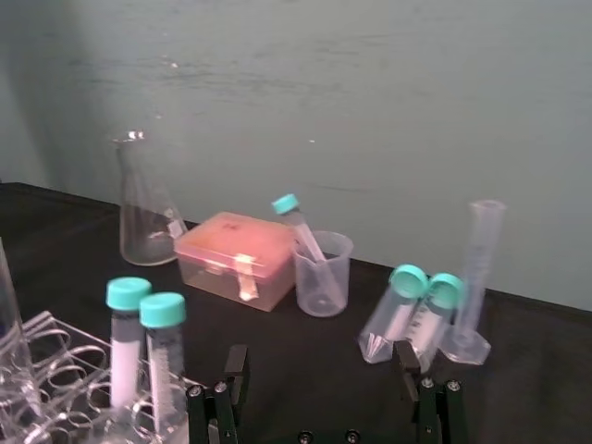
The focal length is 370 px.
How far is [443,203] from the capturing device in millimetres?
609

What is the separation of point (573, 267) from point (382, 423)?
48.5 centimetres

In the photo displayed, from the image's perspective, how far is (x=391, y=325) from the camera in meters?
0.30

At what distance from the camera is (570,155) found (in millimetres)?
493

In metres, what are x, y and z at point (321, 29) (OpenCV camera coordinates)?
(0.039, -0.320, 0.589)

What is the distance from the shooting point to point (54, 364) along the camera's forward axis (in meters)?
0.30

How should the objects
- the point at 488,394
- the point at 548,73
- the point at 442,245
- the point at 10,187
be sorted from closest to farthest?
the point at 488,394
the point at 548,73
the point at 442,245
the point at 10,187

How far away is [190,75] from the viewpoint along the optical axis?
29.75 inches

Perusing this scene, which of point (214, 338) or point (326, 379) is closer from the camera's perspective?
point (326, 379)

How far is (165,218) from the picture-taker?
429 mm

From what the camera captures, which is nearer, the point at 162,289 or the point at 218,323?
the point at 218,323

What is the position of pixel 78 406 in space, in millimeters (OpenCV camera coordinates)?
(-154, 127, 253)

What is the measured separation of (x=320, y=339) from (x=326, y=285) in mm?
46

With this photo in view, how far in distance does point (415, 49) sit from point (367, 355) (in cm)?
45.8

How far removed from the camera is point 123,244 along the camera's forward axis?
1.436 feet

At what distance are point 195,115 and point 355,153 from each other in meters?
0.37

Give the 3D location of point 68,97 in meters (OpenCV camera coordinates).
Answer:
(-0.619, -0.346, 0.975)

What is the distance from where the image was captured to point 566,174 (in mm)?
504

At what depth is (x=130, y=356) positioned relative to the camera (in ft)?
0.66

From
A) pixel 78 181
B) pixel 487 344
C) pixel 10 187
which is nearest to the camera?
pixel 487 344

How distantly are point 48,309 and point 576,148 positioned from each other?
66.9 centimetres

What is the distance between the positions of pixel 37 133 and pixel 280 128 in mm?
890
